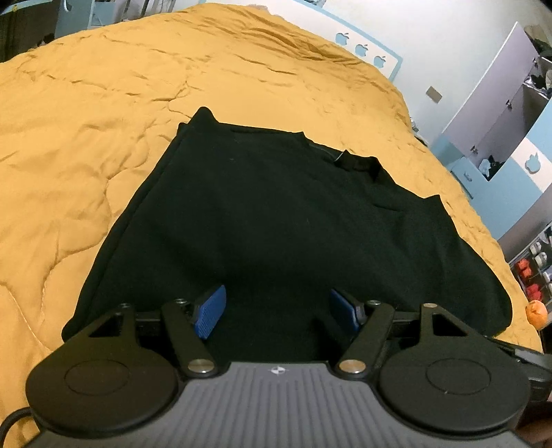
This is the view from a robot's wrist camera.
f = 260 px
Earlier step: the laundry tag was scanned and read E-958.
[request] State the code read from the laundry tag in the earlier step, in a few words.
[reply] E-958
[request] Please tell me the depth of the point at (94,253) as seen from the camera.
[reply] 133 mm.
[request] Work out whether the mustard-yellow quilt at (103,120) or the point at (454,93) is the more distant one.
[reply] The point at (454,93).
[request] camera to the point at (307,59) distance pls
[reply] 1275 mm.
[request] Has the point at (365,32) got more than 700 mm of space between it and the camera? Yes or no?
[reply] Yes.
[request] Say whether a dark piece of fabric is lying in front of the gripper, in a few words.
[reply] Yes, it is.
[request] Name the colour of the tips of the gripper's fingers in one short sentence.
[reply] The fingertips are blue.
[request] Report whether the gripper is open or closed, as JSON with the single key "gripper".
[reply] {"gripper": "open"}
